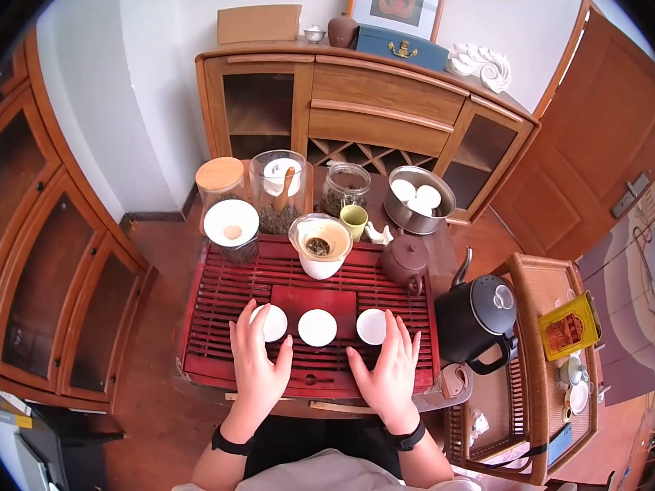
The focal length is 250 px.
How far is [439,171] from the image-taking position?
3.414 feet

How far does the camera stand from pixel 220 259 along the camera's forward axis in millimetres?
427

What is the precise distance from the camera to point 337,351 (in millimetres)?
365

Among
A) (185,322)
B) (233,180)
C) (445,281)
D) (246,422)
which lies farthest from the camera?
(445,281)

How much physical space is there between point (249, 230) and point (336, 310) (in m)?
0.184

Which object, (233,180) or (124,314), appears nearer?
(233,180)

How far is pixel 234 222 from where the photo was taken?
384 millimetres

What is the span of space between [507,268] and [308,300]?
0.631 meters

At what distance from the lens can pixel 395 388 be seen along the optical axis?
0.956 ft

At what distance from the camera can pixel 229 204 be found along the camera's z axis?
1.241ft

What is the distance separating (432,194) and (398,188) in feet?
0.343

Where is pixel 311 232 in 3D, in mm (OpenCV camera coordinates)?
(-24, -20, 376)

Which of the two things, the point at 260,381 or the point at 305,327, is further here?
the point at 305,327

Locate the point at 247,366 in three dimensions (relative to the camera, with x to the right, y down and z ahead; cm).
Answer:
(-10.2, 15.1, 28.1)

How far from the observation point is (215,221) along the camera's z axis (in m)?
0.362

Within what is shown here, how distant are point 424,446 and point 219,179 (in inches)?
22.70

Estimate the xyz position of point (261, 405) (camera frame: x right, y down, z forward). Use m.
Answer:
(-0.088, 0.208, 0.273)

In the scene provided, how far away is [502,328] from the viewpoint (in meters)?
0.305

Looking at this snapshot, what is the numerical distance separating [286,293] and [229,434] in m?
0.242

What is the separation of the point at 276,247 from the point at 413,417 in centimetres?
37.3

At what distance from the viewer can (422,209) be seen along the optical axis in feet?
1.739

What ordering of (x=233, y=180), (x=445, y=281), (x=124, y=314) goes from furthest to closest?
(x=124, y=314), (x=445, y=281), (x=233, y=180)

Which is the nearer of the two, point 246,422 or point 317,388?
point 246,422
